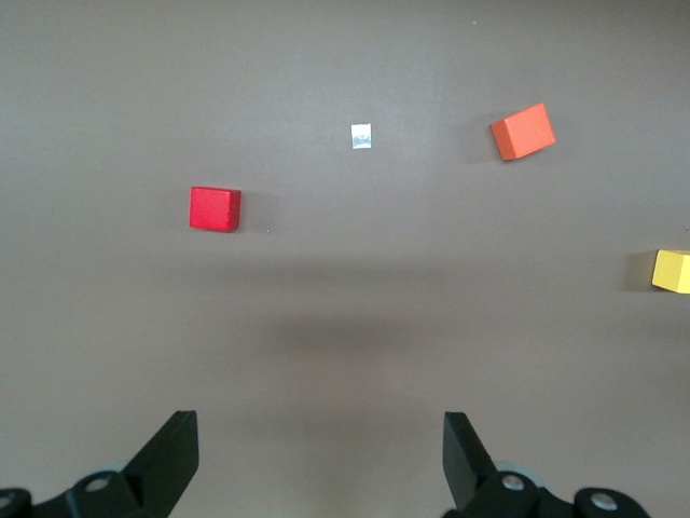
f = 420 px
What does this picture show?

It shows a plain grey surface with three coloured blocks and a small pale square on it, seen from above a robot gripper's two black fingers.

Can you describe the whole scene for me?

A mostly bare grey surface holds a red block on the left, an orange block at the upper right and a yellow block partly cut off by the right edge. A small, shiny whitish square lies near the top middle. Two black gripper fingers reach in from the bottom corners, and soft shadows fall across the surface.

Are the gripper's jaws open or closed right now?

The jaws are open, with a wide gap between them.

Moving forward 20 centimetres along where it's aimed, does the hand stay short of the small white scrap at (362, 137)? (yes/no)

yes

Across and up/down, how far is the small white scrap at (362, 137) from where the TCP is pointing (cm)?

2.8 to the right, 19.0 up

